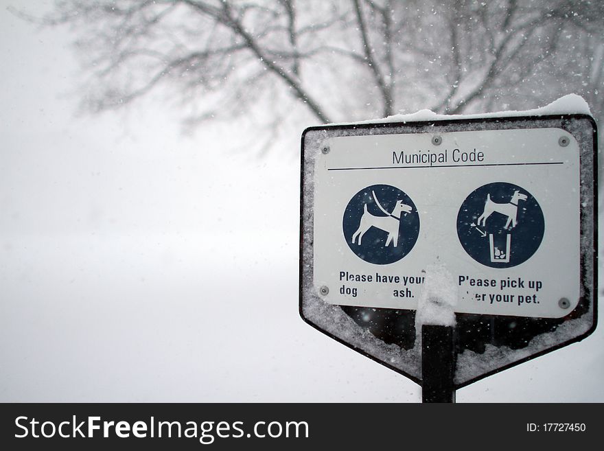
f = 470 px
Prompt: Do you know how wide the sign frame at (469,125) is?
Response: Approximately 36.5 cm.

